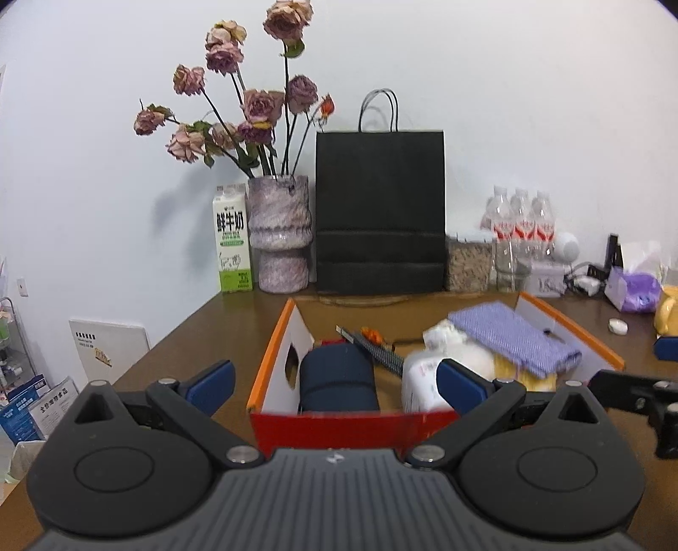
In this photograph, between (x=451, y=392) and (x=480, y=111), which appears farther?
(x=480, y=111)

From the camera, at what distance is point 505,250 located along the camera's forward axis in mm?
607

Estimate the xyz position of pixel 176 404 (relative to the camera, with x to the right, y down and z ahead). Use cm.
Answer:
(-4.6, 3.4, 7.7)

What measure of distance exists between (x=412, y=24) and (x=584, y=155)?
22.08 inches

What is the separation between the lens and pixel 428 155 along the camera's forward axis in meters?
0.555

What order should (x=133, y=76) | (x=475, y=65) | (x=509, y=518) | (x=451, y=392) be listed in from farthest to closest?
(x=133, y=76) → (x=475, y=65) → (x=451, y=392) → (x=509, y=518)

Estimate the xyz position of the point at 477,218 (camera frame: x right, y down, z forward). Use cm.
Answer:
(33.4, -15.5, 68.9)

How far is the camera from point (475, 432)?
66 millimetres

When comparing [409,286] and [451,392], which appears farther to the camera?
[409,286]

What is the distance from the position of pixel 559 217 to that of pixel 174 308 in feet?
3.566

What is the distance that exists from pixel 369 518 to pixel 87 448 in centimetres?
6.0

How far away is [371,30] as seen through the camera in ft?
1.888

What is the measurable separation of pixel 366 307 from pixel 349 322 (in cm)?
3.0

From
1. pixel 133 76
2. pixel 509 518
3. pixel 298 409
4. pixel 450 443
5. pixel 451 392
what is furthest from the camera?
pixel 133 76

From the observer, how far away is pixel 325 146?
0.581 metres

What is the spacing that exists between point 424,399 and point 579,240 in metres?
0.774

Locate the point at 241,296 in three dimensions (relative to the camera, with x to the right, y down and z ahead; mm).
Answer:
(-203, 27, 654)

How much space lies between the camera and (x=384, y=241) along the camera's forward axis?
613mm

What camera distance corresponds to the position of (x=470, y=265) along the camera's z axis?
61.4 centimetres

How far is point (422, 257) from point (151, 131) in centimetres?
61.7

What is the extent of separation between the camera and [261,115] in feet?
1.552

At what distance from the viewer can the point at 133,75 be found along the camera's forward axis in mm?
637
